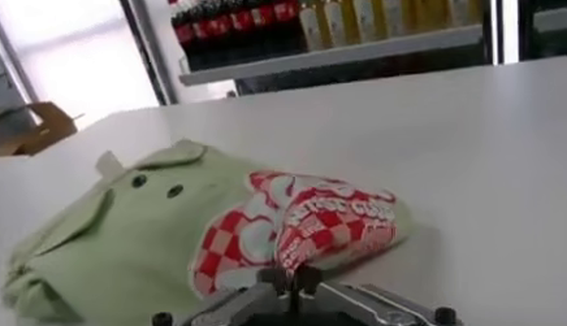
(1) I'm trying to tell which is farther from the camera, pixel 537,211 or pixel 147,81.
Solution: Pixel 147,81.
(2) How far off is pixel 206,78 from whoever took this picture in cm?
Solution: 136 cm.
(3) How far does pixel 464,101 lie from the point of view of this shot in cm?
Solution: 44 cm.
